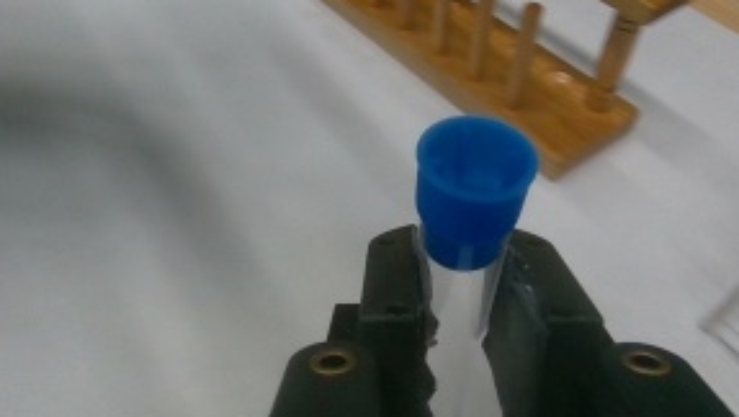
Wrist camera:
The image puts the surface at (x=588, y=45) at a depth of 36.5 centimetres.
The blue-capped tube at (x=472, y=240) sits 7.4 centimetres from the camera.
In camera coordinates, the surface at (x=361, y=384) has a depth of 6.7 centimetres.
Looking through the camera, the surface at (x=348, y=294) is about 24.0 centimetres away.
